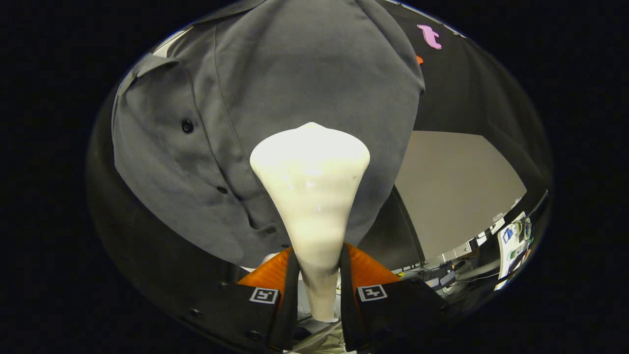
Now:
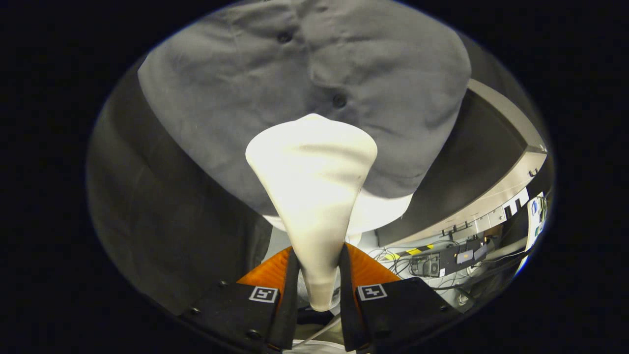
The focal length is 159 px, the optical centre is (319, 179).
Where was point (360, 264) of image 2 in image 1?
on the gripper
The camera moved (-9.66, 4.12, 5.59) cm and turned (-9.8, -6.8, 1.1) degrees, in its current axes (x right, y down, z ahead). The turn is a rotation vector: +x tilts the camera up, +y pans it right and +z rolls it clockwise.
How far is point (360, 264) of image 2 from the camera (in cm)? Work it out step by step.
Same point in image 1: it moves with the camera, so can't triangulate
Estimated depth ≈ 9.9 cm
